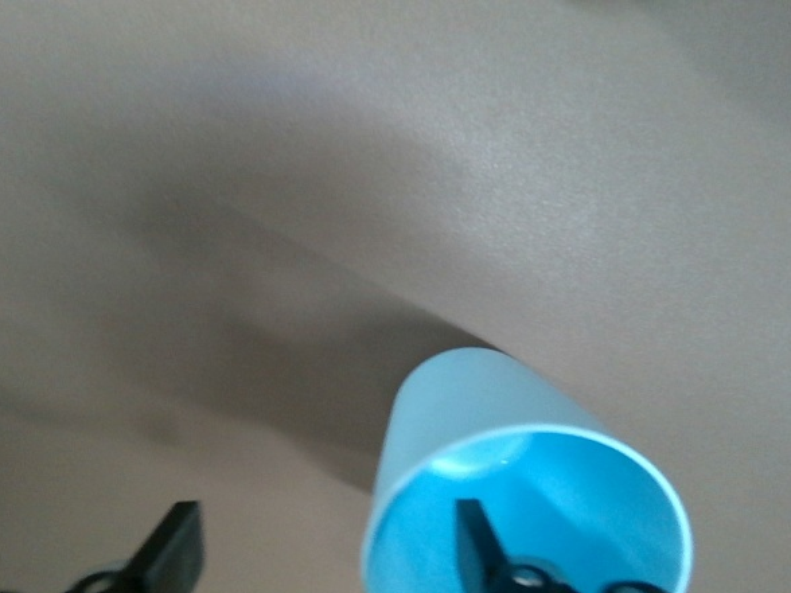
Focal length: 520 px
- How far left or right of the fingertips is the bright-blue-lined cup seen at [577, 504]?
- Right: 8 cm.
